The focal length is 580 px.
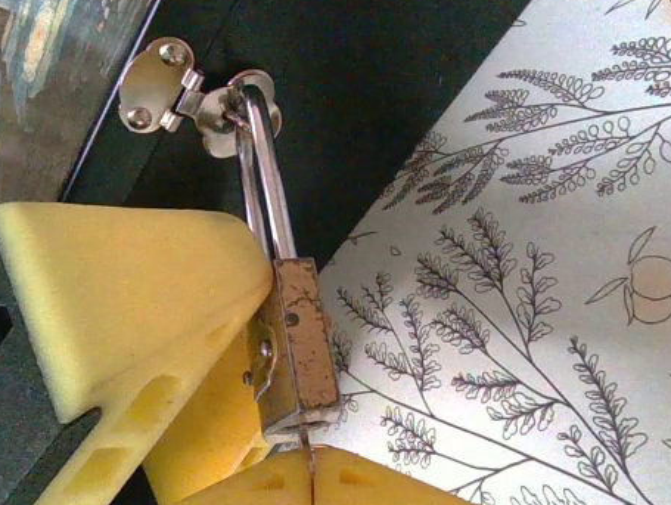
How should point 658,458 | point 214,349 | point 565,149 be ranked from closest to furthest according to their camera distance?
point 214,349, point 658,458, point 565,149

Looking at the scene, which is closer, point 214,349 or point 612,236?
point 214,349

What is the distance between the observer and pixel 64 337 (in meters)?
0.069

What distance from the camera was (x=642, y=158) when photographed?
122 millimetres

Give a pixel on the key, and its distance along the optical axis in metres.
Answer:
[310,449], 0.088 metres

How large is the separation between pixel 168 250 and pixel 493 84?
0.344 feet

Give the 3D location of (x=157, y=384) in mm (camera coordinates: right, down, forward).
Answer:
(-25, 19, 79)

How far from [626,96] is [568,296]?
45 millimetres

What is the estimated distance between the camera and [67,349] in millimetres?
68

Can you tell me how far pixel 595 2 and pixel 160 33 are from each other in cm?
9.9

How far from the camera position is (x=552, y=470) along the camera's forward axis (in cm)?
12.2

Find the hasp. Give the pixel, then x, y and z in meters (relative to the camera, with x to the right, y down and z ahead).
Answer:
(174, 90), at (-0.034, -0.034, 0.121)

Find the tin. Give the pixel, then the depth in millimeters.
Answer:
(418, 27), 142 millimeters

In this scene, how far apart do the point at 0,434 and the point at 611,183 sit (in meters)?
0.121

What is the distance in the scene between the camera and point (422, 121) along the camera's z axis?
0.163m

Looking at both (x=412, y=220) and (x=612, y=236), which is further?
(x=412, y=220)

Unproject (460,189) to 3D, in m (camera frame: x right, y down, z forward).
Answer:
(0.033, -0.017, 0.155)

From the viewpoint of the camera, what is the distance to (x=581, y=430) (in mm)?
119

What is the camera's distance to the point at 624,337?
0.384ft

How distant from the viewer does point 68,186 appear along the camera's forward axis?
137 mm

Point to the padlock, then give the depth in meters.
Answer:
[303,341], 0.089 meters
